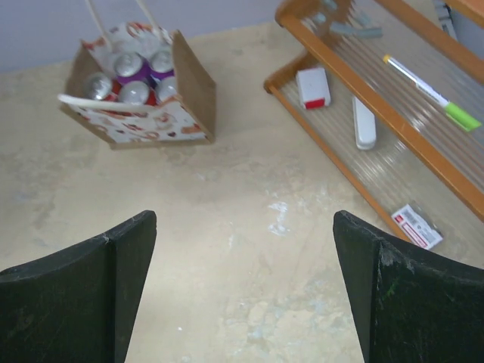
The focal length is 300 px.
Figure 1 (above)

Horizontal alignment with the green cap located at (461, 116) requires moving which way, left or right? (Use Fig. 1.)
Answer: right
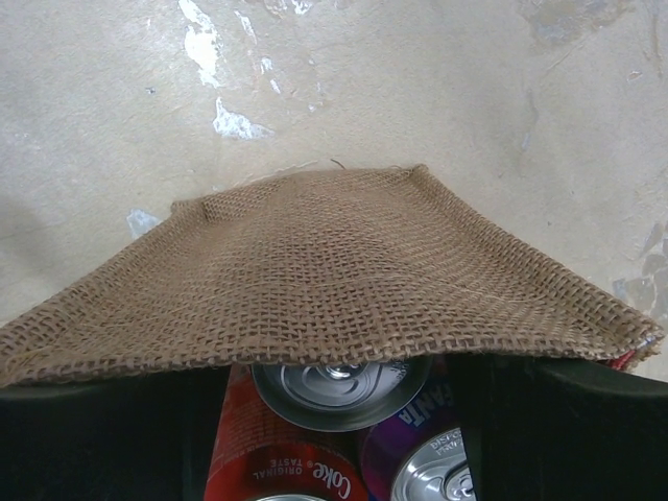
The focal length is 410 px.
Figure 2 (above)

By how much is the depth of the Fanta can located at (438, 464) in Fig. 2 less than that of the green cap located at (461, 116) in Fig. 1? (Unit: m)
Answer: 0.208 m
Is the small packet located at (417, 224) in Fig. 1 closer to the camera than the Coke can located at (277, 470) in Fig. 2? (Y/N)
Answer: N
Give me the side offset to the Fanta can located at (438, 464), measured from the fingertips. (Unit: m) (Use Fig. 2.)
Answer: 0.033 m to the right
